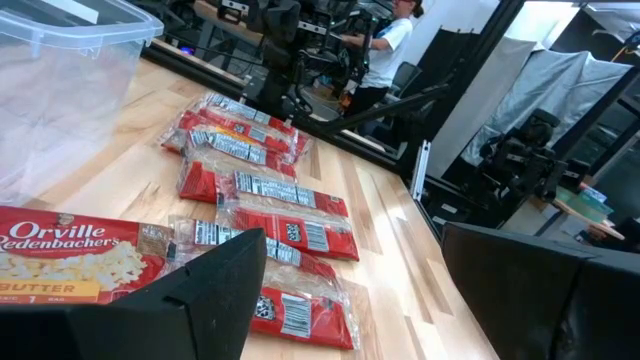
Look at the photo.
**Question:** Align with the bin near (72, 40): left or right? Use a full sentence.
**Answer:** To grasp the bin, the jaws have to slide left.

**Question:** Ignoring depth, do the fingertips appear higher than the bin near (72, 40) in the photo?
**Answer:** No.

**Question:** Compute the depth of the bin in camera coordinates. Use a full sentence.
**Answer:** Relative to the camera, the bin sits at a depth of 190 millimetres.

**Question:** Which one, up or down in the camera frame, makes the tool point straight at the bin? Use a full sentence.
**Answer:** To point right at the bin, the image-frame shift for the gripper is up.

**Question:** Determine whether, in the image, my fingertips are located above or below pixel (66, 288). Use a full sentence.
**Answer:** In the image, the fingertips are above pixel (66, 288).

